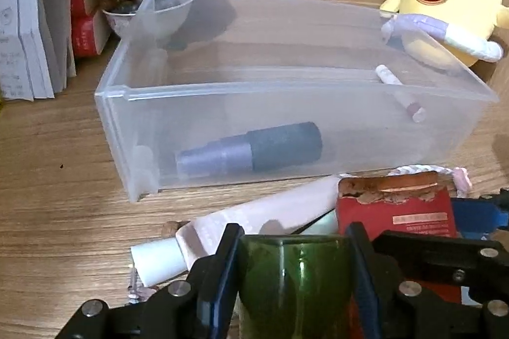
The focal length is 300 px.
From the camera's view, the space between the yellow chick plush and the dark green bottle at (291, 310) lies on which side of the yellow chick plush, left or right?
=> left
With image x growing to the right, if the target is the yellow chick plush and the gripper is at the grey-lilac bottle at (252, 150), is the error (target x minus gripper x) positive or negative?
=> positive
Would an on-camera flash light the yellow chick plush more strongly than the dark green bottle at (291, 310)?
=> no
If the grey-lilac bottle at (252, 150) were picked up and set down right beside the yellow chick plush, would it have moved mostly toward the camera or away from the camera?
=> away from the camera
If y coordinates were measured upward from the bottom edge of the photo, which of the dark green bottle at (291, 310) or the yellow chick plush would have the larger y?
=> the yellow chick plush
